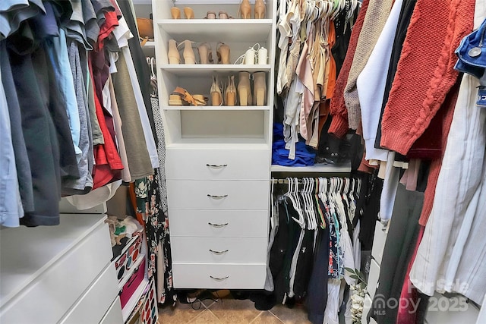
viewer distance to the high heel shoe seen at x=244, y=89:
5 ft
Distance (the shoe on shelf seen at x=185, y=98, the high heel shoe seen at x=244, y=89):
1 ft
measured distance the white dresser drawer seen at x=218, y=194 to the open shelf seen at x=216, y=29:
3 ft
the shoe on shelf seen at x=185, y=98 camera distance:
5 ft
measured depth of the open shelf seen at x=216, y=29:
5 ft
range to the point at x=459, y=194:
3 ft
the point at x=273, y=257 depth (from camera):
6 ft
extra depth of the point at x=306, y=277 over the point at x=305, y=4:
1 ft
